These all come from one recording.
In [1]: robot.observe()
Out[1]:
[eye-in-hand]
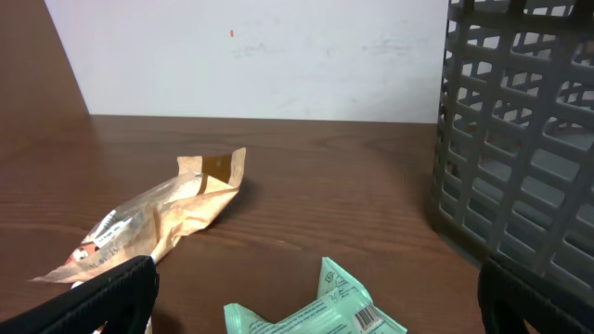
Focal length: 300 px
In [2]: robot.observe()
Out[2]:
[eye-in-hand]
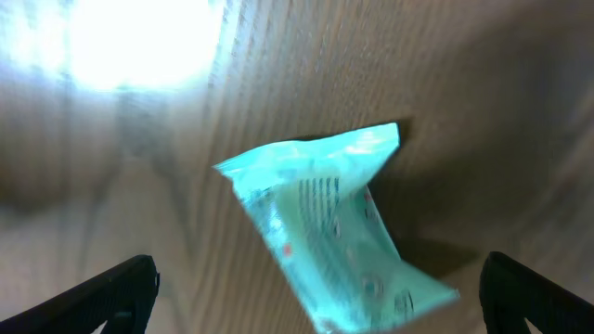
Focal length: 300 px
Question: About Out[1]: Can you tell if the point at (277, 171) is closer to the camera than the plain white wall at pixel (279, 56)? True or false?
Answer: true

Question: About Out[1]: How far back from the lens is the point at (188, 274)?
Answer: Roughly 294 millimeters from the viewpoint.

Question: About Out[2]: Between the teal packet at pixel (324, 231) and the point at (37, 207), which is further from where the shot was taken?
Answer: The more distant is the point at (37, 207).

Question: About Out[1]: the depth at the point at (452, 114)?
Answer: I'd estimate 260 millimeters.

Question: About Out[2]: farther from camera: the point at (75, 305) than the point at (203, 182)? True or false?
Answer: false

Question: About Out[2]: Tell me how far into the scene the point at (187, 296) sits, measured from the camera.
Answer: Estimated at 205 millimeters.

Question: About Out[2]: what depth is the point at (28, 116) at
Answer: Approximately 163 millimeters.

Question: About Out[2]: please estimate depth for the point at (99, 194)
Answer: Estimated at 179 millimeters.

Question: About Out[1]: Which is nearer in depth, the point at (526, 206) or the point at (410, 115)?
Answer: Pretty sure it's the point at (526, 206).

